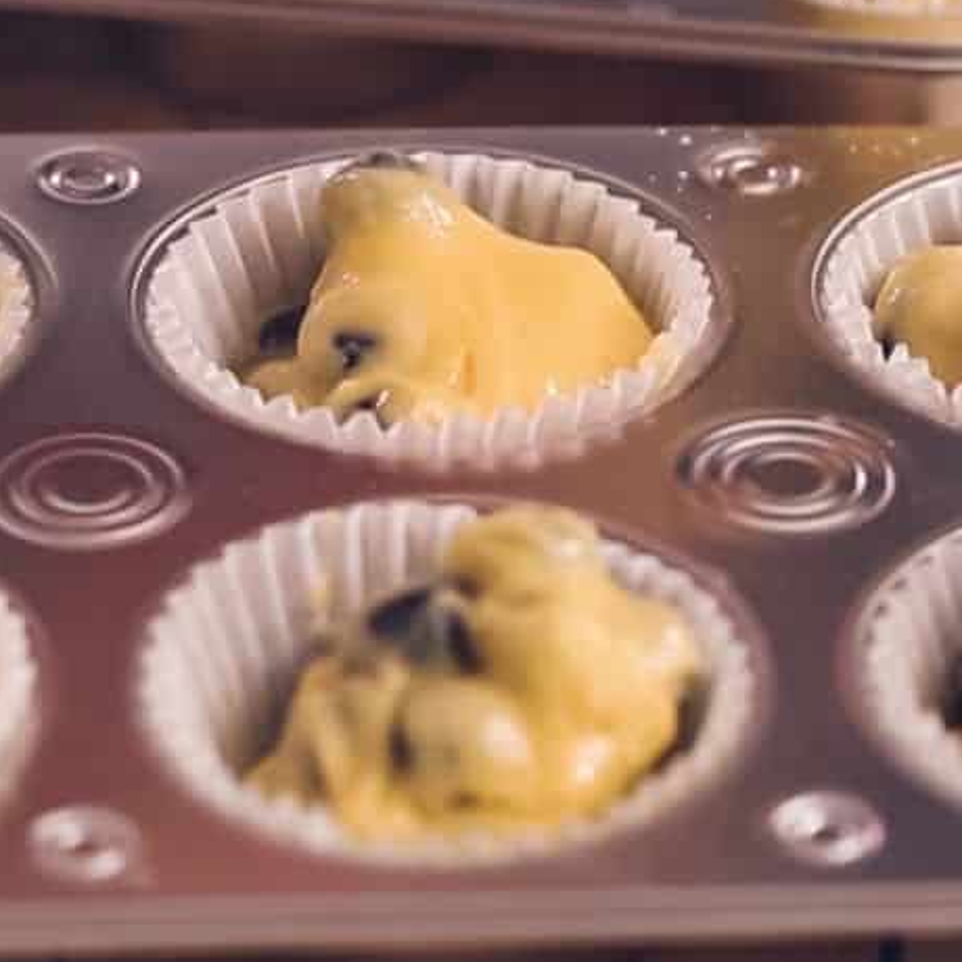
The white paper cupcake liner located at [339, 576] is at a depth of 24.0in.
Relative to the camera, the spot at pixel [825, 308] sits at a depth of 25.6in.
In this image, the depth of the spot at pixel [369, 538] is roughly 24.0in.
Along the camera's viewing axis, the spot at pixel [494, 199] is 26.7in out.
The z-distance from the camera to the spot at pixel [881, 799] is 22.3in.
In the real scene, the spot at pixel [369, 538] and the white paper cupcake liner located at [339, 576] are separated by 0.2in, point to point.
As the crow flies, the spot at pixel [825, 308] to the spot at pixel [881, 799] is 3.9in.
